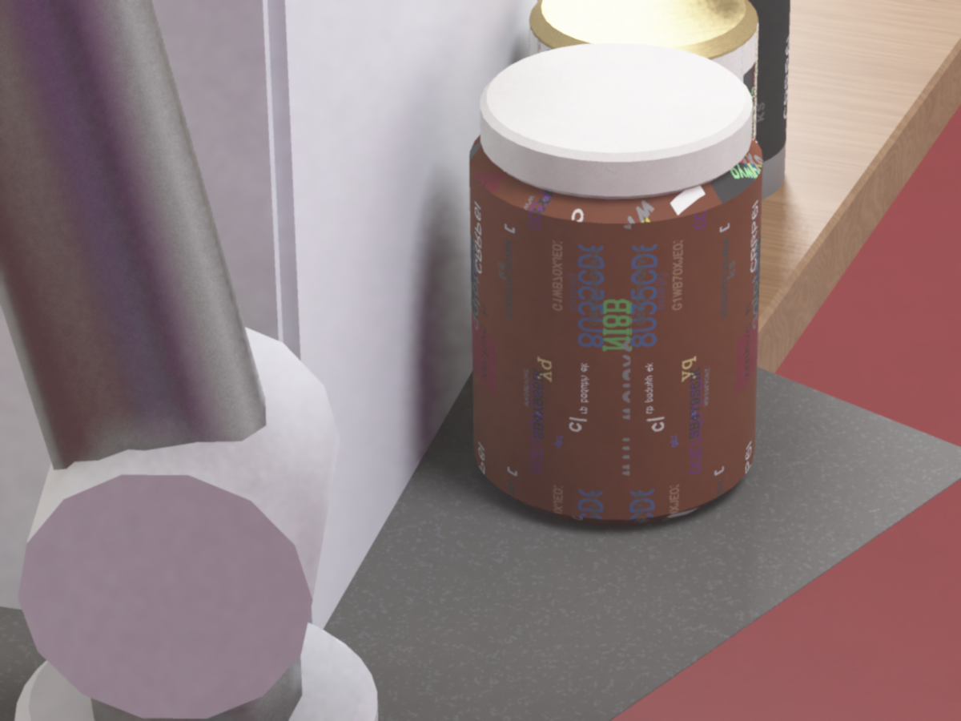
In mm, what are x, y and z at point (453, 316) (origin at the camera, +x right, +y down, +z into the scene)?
(-9, -14, 1140)

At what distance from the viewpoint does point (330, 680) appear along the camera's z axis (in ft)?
3.132

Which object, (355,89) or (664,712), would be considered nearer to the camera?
(355,89)

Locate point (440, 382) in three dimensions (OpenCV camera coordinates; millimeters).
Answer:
(-13, 7, 1134)

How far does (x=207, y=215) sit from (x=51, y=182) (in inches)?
1.91

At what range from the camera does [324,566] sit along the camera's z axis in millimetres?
1033

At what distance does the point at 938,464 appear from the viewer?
43.94 inches

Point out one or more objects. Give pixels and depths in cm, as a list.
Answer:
- jar [615, 282]: 103.9 cm

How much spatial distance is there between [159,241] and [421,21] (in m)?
0.221

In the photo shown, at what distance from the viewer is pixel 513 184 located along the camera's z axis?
1.044 m

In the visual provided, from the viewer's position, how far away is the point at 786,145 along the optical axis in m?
1.317

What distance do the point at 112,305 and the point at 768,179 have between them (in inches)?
18.09

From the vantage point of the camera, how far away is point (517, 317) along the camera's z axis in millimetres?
1058

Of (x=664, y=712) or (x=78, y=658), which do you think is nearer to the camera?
(x=78, y=658)

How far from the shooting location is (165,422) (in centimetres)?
87.9

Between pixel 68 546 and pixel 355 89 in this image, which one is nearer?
pixel 68 546

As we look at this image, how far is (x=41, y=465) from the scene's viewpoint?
1023 millimetres

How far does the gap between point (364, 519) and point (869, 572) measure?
5.093ft
